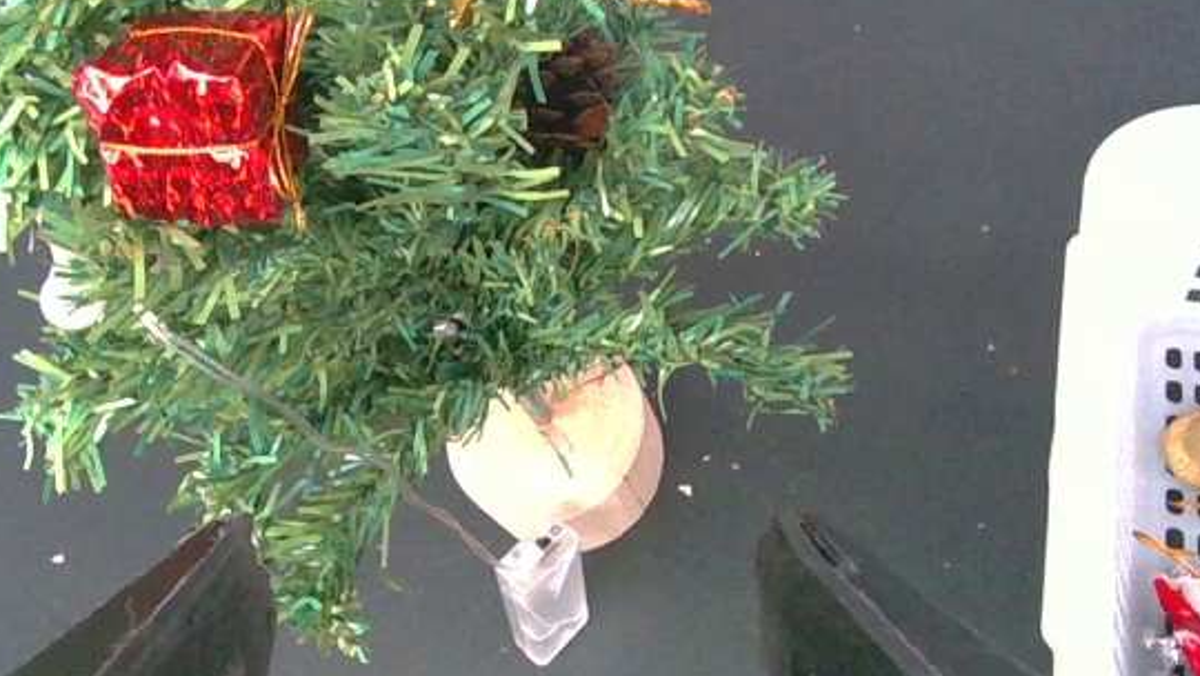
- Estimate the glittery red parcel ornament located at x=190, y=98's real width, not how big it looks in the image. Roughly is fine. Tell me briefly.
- 38 millimeters, roughly.
